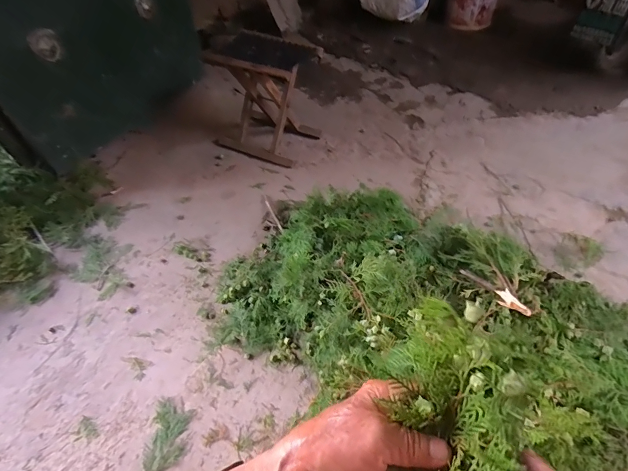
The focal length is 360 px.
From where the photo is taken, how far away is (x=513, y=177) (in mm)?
1136

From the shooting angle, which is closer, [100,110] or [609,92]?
[100,110]

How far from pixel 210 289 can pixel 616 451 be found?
0.901 m

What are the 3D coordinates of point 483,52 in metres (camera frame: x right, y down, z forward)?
(0.798, -0.856, 1.640)

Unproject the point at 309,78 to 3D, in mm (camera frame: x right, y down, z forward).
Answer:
(-15, -717, 1647)

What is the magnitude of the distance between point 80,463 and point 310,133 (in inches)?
43.99

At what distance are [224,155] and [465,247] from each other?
2.968 ft

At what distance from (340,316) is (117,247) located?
71.3 centimetres

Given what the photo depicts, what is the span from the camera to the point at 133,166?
1276 mm

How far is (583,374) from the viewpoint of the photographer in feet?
2.145

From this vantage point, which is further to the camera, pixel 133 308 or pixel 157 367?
pixel 133 308

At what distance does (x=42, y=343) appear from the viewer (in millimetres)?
869

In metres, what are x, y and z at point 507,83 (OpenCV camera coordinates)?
(0.827, -0.647, 1.488)

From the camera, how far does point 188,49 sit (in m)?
1.344

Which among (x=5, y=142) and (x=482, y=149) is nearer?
(x=5, y=142)

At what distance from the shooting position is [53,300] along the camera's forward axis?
37.56 inches

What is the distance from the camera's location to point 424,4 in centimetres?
175.5

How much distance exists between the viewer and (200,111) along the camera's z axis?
1.308m

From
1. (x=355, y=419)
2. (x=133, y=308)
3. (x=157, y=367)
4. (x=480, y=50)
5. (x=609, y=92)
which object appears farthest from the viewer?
(x=480, y=50)

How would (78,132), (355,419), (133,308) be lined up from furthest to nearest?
(78,132) → (133,308) → (355,419)

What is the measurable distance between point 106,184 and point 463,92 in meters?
1.415

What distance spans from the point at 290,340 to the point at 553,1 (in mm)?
2254

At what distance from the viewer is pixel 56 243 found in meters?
1.050
